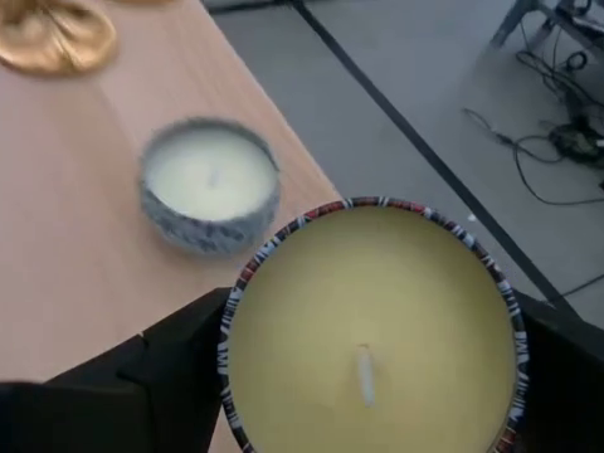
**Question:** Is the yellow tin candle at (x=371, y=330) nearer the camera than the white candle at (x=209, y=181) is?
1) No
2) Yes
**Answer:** 2)

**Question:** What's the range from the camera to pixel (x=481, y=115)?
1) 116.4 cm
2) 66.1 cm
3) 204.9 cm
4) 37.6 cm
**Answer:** 3)

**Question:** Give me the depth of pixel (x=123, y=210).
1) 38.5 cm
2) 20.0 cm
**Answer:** 2)

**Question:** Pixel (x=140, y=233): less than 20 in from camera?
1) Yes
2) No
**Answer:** 1)

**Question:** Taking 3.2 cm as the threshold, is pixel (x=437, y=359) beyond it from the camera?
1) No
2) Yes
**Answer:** 2)

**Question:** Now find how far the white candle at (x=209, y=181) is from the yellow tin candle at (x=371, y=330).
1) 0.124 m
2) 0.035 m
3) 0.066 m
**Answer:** 1)

